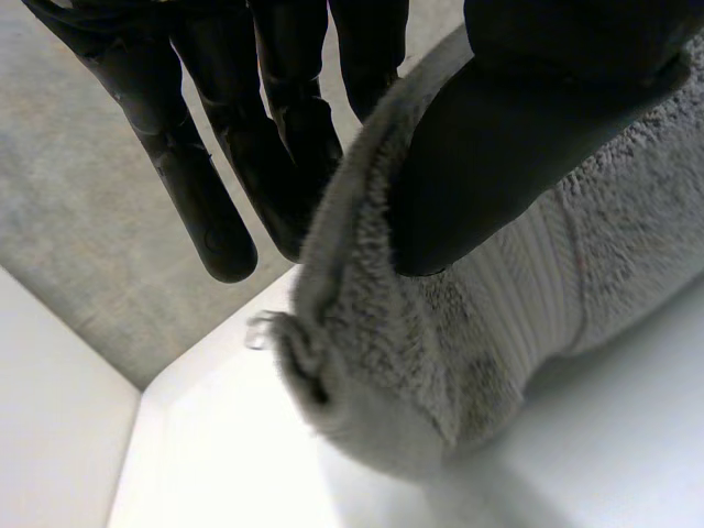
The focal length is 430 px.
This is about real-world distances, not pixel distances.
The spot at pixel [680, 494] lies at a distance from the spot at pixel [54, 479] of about 52.4 cm.
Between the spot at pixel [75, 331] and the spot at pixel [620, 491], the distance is 71.7 cm.
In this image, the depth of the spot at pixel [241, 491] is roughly 37.0 cm.
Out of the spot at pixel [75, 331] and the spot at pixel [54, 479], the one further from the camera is the spot at pixel [75, 331].
